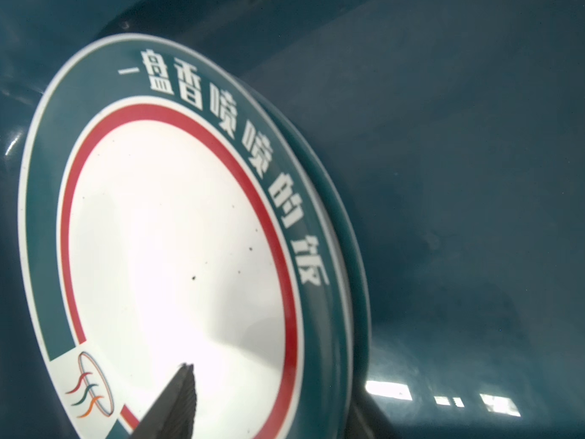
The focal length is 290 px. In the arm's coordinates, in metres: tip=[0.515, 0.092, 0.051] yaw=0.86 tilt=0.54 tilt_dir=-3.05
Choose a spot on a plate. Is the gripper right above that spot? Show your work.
Plate: pixel (180, 260)
Where the gripper would land: (270, 378)
Gap right in the image ≈ -0.043 m
Gap up in the image ≈ 0.033 m
Image right, in the arm's axes = (cos(yaw), sin(yaw)) = (cos(0.86), sin(0.86)) = (0.652, 0.758)
Image up, in the arm's axes = (-sin(yaw), cos(yaw)) = (-0.758, 0.652)
Move = gap right · image right + gap up · image up = -0.043 · (0.652, 0.758) + 0.033 · (-0.758, 0.652) = (-0.053, -0.011) m
Target = tip + move = (0.515, 0.092) + (-0.053, -0.011) = (0.462, 0.081) m
Length of the move = √((-0.053)² + (-0.011)²) = 0.054 m
Lined up (within 0.02 m)? 0.054 ≥ 0.02, so no
